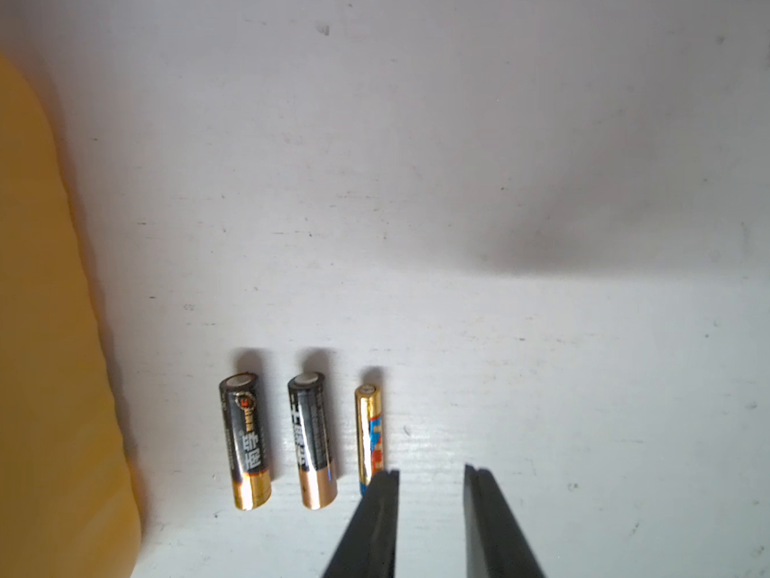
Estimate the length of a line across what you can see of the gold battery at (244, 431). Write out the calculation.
Real span ≈ 5.0 cm
Endpoints: (237, 374), (254, 507)
Span in the image = √((254 − 237)² + (507 − 374)²) = 134 px
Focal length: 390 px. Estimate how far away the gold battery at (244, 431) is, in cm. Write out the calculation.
Distance = focal length × real span / span in the image = 390 × 5.0 / 134 = 14.6 cm
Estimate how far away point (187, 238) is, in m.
0.146
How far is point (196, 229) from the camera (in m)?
0.145
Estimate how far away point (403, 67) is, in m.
0.132
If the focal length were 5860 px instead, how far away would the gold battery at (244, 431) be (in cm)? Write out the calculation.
Distance = focal length × real span / span in the image = 5860 × 5.0 / 134 = 218.7 cm
